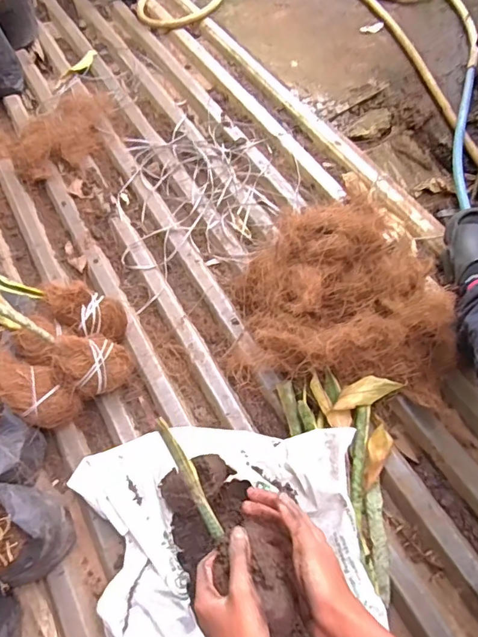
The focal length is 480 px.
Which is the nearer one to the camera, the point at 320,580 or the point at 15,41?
the point at 320,580

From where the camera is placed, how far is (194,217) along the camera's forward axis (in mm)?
978

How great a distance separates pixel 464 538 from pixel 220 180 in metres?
0.776

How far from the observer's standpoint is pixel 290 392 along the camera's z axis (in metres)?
0.742

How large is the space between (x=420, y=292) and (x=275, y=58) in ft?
2.637

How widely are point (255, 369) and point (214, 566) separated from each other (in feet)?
1.138

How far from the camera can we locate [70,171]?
3.489ft

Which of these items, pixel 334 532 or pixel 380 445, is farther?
pixel 380 445

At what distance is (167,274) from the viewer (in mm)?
915

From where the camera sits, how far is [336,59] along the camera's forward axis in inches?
47.03

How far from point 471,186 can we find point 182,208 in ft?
1.940

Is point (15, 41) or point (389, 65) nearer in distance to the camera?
point (389, 65)

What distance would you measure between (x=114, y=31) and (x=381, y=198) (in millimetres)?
927

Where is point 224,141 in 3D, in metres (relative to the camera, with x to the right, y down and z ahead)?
(-0.032, -0.398, 1.073)

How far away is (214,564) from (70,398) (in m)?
0.351

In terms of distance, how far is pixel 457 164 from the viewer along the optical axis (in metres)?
0.965

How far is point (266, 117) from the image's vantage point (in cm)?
111.2

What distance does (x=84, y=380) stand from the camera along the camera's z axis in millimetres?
729

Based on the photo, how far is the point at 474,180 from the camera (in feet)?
3.192

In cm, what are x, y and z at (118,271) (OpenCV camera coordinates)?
(-23.4, -9.2, 93.2)

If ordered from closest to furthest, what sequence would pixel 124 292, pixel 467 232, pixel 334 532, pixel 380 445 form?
1. pixel 334 532
2. pixel 380 445
3. pixel 467 232
4. pixel 124 292

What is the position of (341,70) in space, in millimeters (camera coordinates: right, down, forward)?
(249, -604, 1166)

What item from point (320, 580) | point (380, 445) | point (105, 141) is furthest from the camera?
point (105, 141)
